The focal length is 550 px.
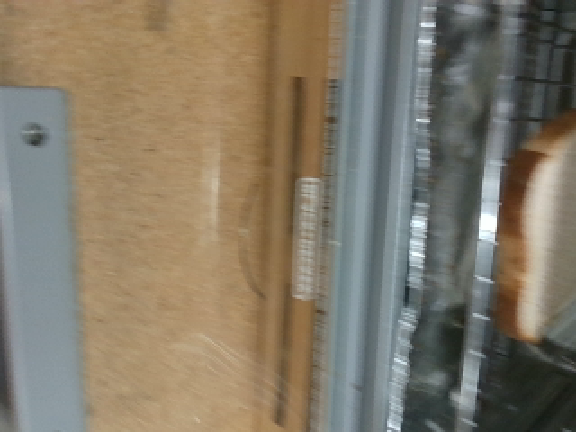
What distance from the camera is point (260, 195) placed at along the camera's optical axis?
32.5 centimetres

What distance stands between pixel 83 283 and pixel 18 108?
4.52 inches

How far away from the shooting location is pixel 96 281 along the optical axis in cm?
25.9

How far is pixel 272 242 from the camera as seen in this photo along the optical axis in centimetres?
33.3

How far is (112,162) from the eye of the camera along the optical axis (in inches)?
10.00

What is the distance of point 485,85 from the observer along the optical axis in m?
0.350

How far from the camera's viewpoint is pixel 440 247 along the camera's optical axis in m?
0.367

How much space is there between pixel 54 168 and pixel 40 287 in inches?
1.49

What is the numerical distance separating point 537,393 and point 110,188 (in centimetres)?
33.4

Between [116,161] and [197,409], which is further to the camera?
[197,409]

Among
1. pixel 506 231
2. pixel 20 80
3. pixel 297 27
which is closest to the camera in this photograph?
pixel 20 80

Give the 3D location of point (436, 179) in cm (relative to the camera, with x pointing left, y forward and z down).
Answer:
(-8.8, 34.8, -2.2)

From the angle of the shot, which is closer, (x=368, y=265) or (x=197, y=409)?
(x=368, y=265)

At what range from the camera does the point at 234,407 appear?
346 mm

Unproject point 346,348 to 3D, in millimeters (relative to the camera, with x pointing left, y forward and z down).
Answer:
(-27, 300, 73)

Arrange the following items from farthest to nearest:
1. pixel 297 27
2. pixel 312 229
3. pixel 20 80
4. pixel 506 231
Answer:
1. pixel 297 27
2. pixel 312 229
3. pixel 506 231
4. pixel 20 80

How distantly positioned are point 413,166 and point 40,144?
0.572ft

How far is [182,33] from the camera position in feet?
0.878

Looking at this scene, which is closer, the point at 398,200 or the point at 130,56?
the point at 130,56

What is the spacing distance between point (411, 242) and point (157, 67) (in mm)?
153

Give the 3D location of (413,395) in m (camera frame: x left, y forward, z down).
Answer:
(-0.079, 0.374, 0.123)

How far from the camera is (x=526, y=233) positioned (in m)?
0.242

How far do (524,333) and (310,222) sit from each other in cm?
11.5
